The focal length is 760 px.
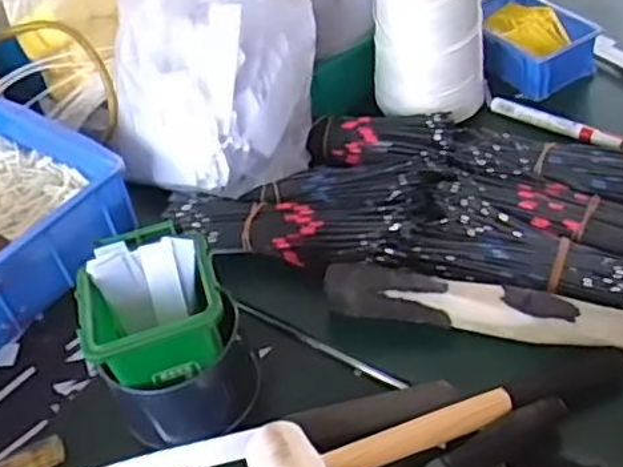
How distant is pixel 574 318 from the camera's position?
1.715 feet

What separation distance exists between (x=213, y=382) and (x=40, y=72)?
456 millimetres

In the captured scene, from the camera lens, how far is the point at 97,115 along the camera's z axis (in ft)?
2.572

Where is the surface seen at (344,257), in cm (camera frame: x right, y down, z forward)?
(2.7, 1.9, 61.7)

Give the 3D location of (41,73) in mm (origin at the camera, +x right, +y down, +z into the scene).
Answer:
(-286, -171, 834)

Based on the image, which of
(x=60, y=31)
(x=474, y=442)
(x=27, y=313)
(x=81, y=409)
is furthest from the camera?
(x=60, y=31)

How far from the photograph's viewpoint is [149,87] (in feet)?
2.202

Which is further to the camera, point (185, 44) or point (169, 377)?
point (185, 44)

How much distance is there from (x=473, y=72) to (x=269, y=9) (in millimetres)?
227

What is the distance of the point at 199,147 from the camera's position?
0.667m

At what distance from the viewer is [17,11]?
31.74 inches

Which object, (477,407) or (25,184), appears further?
(25,184)

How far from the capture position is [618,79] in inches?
31.12

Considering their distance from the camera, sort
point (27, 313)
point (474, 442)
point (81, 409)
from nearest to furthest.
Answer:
point (474, 442)
point (81, 409)
point (27, 313)

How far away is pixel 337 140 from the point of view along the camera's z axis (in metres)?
0.737

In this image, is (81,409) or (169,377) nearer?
(169,377)

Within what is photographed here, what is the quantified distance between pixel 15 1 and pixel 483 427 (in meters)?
0.641

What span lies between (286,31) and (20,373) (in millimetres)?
359

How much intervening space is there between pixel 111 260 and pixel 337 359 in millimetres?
183

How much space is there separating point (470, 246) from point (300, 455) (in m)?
0.223

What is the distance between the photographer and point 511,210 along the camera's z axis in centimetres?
61.3

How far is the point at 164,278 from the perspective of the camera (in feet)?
1.731

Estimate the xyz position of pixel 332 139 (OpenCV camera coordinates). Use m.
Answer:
(0.021, -0.093, 0.740)
